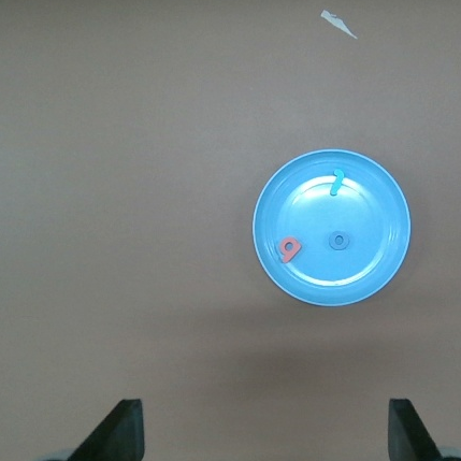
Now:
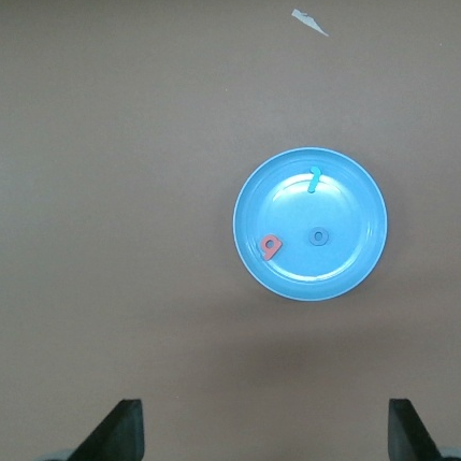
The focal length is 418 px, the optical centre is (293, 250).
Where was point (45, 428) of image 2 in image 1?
[49, 428]
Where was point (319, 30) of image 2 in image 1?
[348, 32]
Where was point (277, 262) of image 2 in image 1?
[296, 265]
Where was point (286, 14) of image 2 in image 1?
[315, 15]
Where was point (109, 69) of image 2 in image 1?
[132, 63]
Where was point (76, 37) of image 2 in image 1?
[101, 29]
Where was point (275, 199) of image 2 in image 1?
[296, 201]
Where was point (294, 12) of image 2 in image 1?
[324, 13]
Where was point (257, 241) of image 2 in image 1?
[276, 243]
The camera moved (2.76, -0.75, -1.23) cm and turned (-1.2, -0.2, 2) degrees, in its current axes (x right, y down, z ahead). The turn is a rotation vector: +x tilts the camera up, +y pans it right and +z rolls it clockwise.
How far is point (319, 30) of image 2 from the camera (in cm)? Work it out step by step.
In image 1: (348, 32)
Lens distortion: small
Corrected for the turn = (348, 32) rotated by (1.2, 0.2, -2) degrees = (342, 19)
Parallax in x = 342 − 319 = 23 px
Pixels from centre = 342 − 293 = 49 px
Depth = (focal length × move right − pixels from centre × move ahead) / parallax = (418 × 2.76 − 49 × (-1.23)) / 23 = (1153.68 − (-60.27)) / 23 = 1213.95 / 23 = 52.8 cm
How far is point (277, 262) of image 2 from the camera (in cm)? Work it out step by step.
In image 1: (296, 265)
Lens distortion: small
Corrected for the turn = (296, 265) rotated by (1.2, 0.2, -2) degrees = (298, 256)
Parallax in x = 298 − 277 = 21 px
Pixels from centre = 298 − 293 = 5 px
Depth = (focal length × move right − pixels from centre × move ahead) / parallax = (418 × 2.76 − 5 × (-1.23)) / 21 = (1153.68 − (-6.15)) / 21 = 1159.83 / 21 = 55.2 cm
